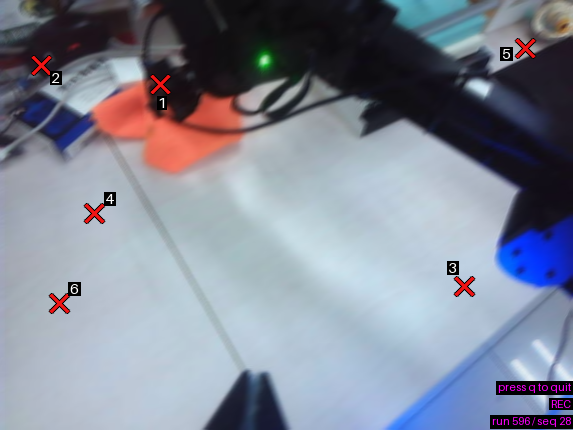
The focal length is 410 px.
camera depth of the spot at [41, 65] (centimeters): 54.4
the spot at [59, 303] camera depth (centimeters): 44.1
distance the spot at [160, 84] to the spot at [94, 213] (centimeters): 19.2
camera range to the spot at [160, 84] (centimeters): 40.5
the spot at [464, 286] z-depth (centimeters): 52.7
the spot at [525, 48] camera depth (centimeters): 80.5
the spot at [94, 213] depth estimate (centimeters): 49.7
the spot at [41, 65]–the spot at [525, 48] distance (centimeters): 84.4
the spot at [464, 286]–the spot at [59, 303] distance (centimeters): 48.1
